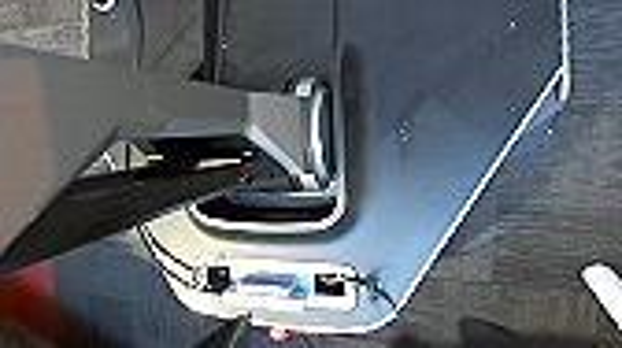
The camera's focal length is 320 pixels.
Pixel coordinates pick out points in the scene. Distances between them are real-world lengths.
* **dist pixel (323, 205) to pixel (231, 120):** 24.5 cm.
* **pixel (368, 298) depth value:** 39.6 cm.
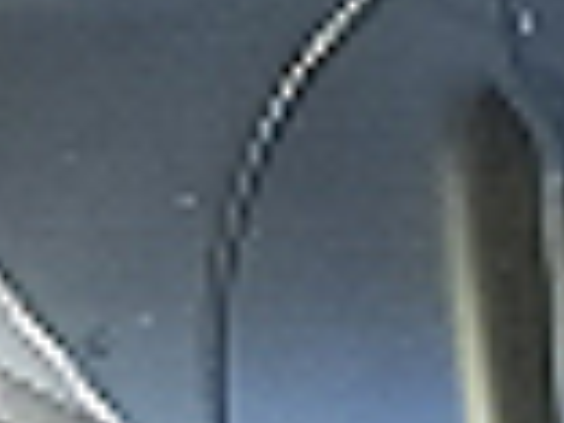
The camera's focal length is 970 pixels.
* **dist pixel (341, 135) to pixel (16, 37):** 13.1 cm.
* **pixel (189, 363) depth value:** 39.1 cm.
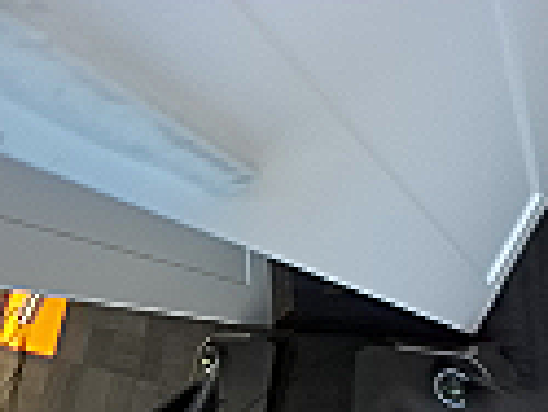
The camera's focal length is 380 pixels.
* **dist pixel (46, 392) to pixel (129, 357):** 57.8 cm.
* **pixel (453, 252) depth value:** 52.1 cm.
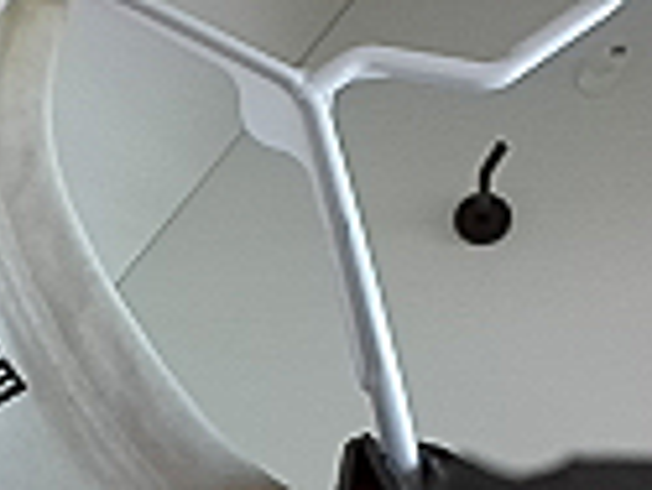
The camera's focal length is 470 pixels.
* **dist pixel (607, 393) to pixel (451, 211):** 17.3 cm.
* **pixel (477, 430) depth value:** 33.3 cm.
